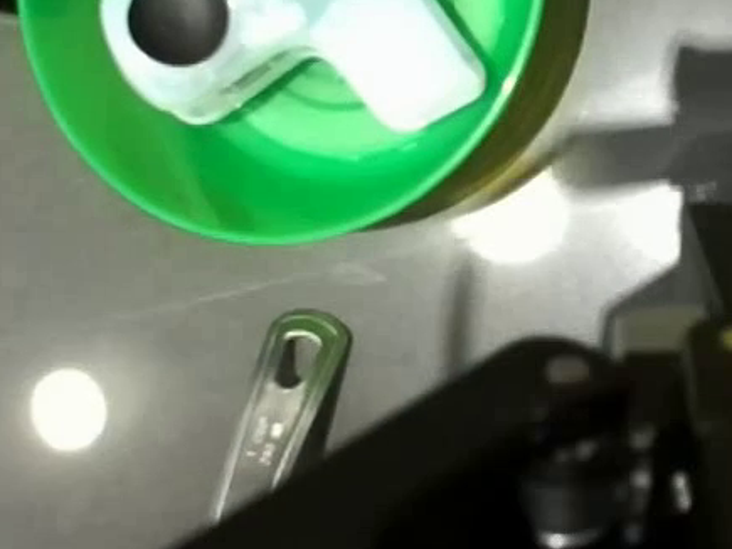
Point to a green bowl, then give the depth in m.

column 302, row 191, 0.30 metres

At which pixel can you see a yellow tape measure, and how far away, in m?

There isn't a yellow tape measure in this view.

